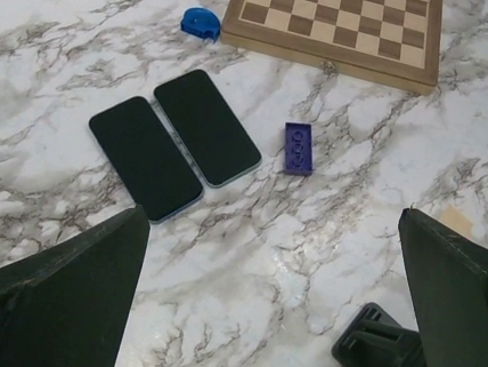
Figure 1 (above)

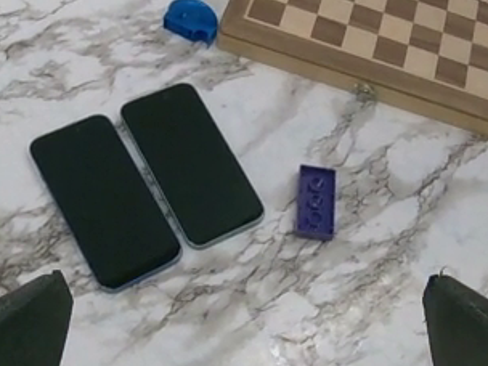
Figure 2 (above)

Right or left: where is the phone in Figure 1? Left
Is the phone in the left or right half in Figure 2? Left
